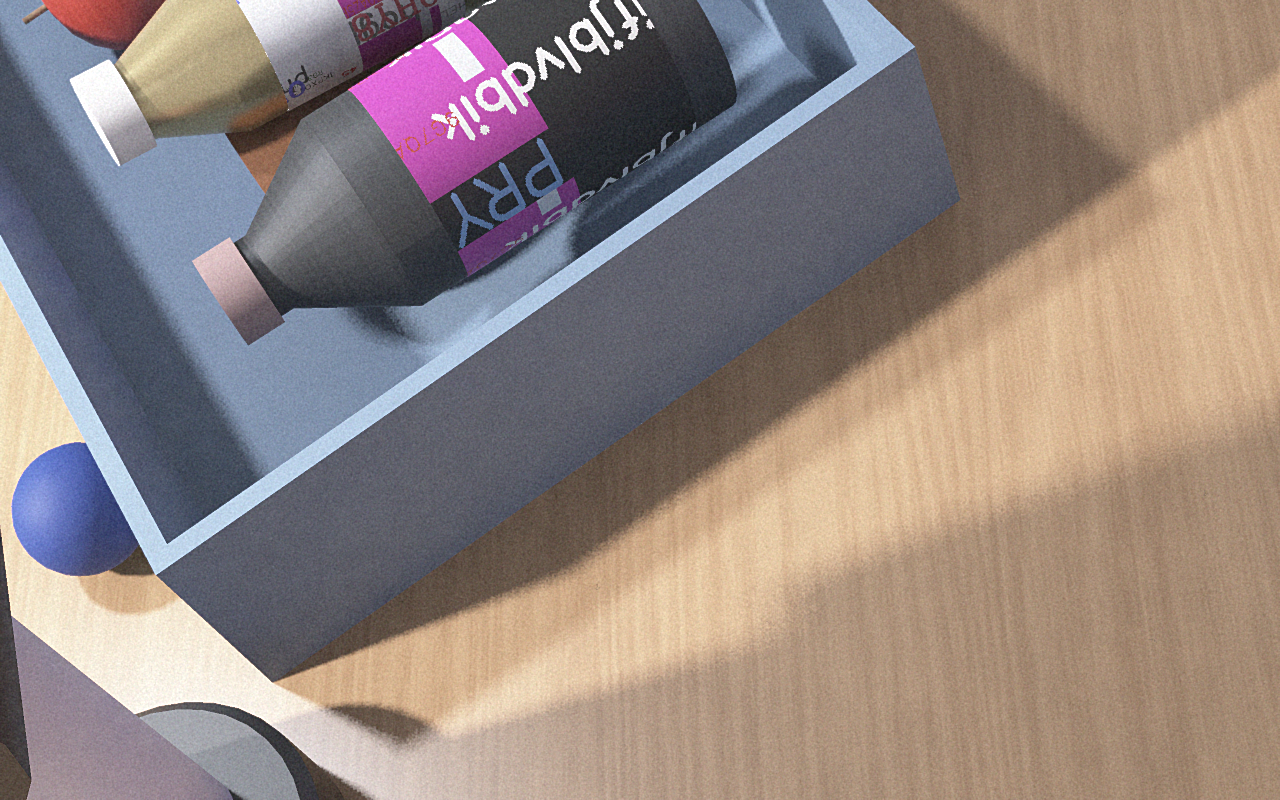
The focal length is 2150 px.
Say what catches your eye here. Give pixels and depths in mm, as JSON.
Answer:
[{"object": "ball", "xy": [70, 514], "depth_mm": 666}]

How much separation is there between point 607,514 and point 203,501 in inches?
5.47

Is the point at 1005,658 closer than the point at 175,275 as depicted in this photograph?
Yes

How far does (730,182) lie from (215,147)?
9.76 inches

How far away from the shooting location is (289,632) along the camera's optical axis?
64.6 centimetres

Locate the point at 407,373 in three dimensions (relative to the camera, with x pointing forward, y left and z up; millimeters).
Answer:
(700, 76, 9)

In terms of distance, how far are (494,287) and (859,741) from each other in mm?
206

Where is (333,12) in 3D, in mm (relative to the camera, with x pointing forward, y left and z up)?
(659, 94, 118)

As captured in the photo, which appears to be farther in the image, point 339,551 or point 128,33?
point 128,33

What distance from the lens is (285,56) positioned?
657 mm

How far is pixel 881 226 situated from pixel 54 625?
0.962 ft

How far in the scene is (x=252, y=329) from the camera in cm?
63.4

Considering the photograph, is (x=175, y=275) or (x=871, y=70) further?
(x=175, y=275)

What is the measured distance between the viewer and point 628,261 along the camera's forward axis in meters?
0.611

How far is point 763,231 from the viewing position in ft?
2.079

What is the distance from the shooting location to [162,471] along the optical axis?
2.224ft

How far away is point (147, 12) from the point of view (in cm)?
78.2

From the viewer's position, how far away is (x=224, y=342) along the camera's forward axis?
731 mm
